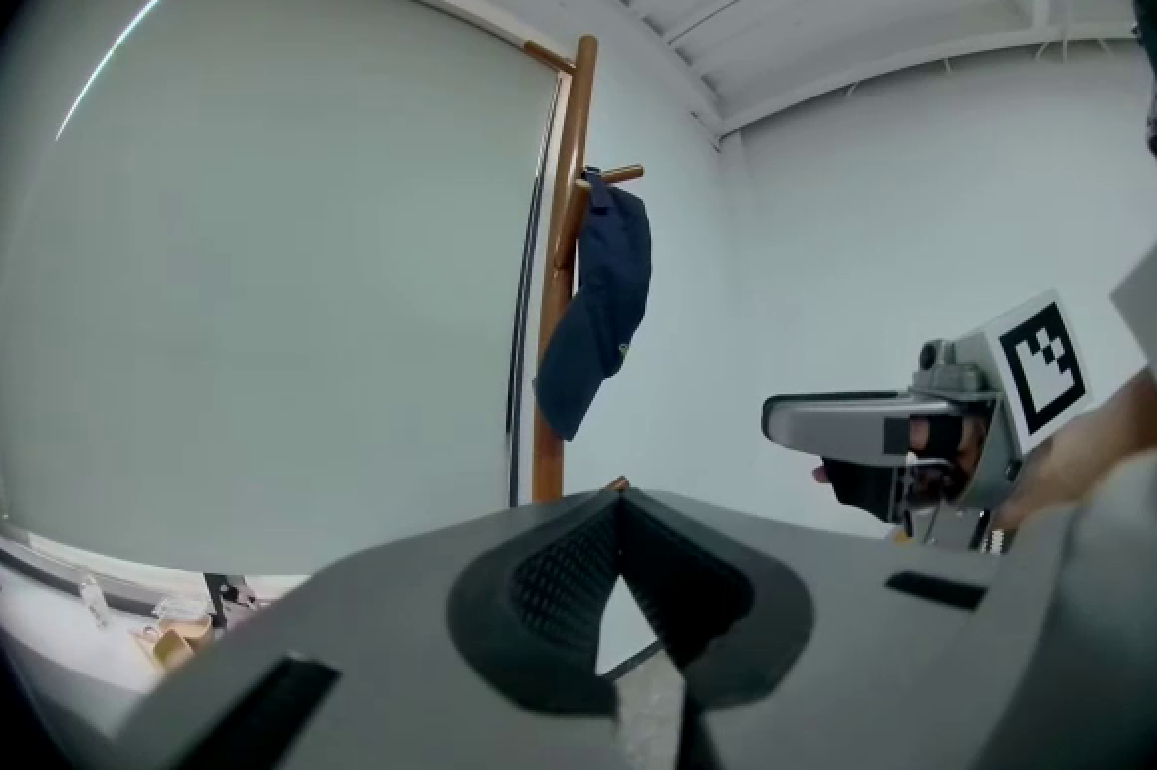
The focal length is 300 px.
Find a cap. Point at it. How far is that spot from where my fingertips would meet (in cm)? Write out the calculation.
Where the fingertips would meet: pixel (635, 487), depth ≈ 11.0 cm
Cap: pixel (598, 307), depth ≈ 25.4 cm
Forward = object depth - fingertip depth = 25.4 - 11.0 = 14.4 cm
Right of the fingertips ≈ -2.2 cm
Down from the fingertips ≈ -8.9 cm
Total distance = √(forward² + right² + down²) = √(14.4² + (-2.2)² + (-8.9)²) = 17.1 cm
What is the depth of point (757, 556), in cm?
6.2
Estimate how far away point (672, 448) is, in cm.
105.8
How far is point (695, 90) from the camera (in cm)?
116.3
